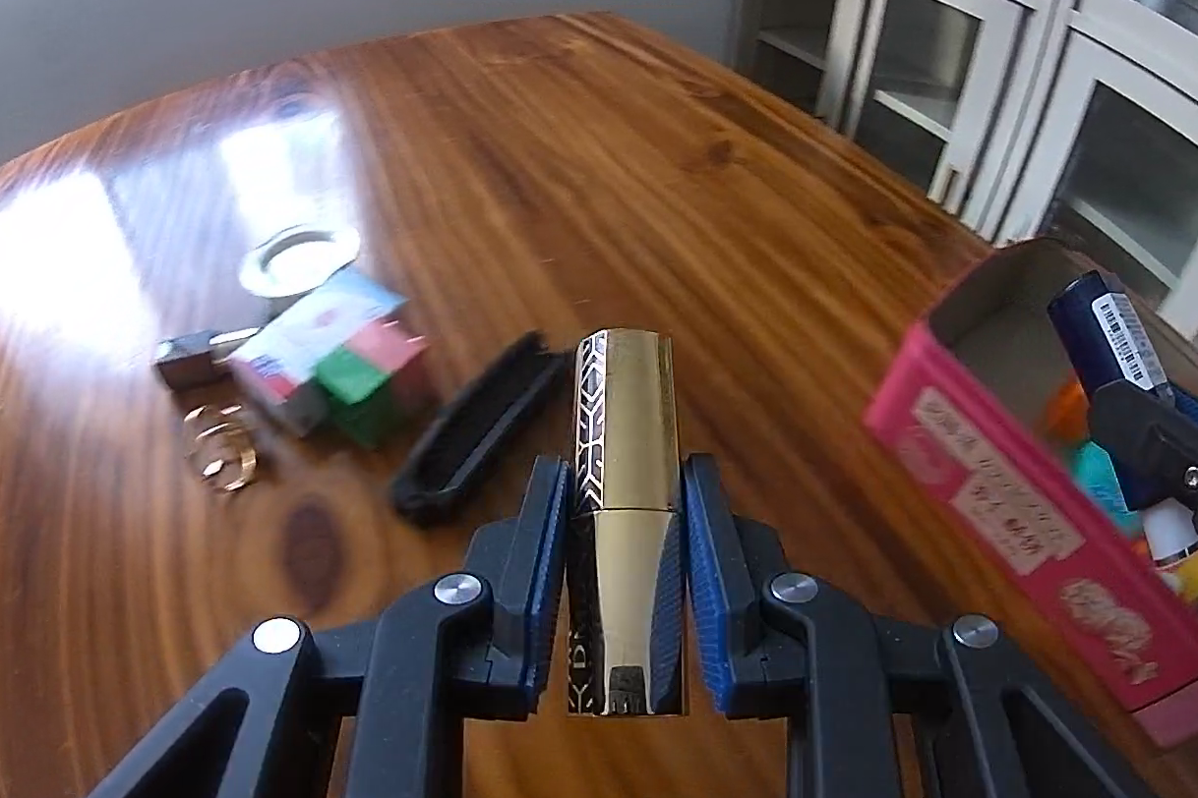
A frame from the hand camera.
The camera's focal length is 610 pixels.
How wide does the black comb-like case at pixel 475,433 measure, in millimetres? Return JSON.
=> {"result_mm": 29}
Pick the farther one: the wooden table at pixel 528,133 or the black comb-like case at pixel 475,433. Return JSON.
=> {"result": "wooden table"}
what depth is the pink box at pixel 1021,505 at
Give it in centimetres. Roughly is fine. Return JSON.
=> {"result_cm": 18}
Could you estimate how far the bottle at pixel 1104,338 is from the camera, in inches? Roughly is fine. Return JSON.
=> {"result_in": 5}
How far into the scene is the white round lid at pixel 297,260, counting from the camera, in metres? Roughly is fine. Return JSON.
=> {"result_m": 0.29}
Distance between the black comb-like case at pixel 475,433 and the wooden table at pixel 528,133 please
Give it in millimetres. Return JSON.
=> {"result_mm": 295}
